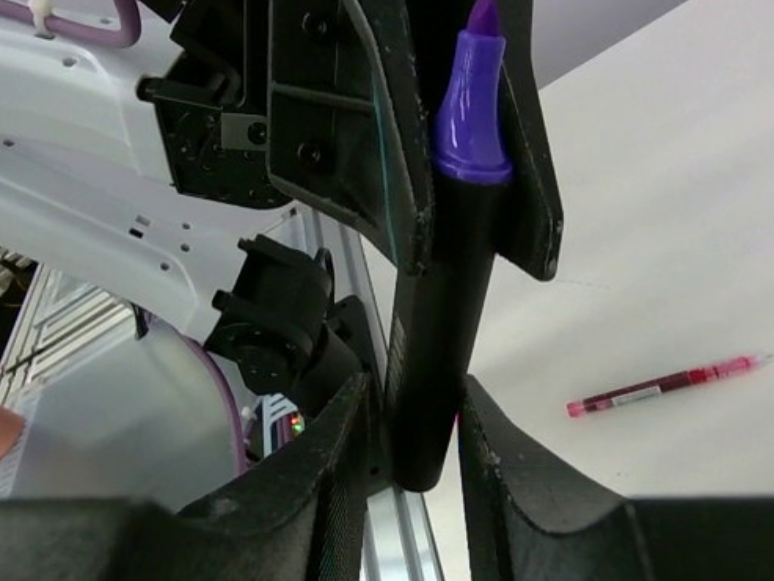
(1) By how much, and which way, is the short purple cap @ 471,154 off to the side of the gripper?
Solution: 0.01 m to the right.
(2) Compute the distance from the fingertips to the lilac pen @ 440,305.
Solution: 0.04 m.
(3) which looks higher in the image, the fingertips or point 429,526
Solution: The fingertips.
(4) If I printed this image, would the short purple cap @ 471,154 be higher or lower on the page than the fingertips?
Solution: Higher.
